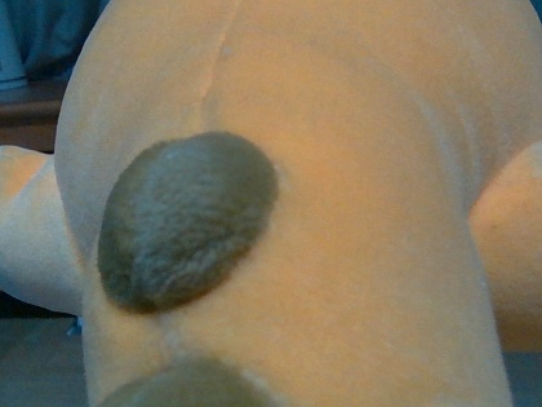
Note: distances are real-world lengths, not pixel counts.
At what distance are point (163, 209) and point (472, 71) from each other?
6.7 cm

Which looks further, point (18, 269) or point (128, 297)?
point (18, 269)

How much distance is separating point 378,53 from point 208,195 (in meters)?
0.043

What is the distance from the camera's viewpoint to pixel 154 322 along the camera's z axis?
0.069 m

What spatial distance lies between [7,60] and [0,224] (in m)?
1.065

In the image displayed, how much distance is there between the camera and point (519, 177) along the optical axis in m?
0.103

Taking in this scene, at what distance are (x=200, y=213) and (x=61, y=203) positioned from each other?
6.3 cm

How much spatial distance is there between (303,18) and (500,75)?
0.043 meters

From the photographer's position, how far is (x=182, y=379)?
0.066 meters

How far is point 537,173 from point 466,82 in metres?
0.023

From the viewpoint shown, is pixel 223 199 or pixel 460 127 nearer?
pixel 223 199

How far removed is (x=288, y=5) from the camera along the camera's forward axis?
0.299 feet

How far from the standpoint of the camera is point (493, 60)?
10.5 cm

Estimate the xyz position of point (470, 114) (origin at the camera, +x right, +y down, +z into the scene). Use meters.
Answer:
(0.036, -0.016, 0.096)

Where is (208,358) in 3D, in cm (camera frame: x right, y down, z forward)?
(-0.8, 2.1, 6.7)

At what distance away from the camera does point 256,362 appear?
6.6 centimetres

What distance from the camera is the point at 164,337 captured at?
0.069 metres

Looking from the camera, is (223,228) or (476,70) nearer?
(223,228)

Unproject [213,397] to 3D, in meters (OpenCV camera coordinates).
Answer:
(-0.007, 0.024, 0.063)

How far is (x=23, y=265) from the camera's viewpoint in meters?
0.119

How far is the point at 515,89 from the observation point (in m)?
0.108
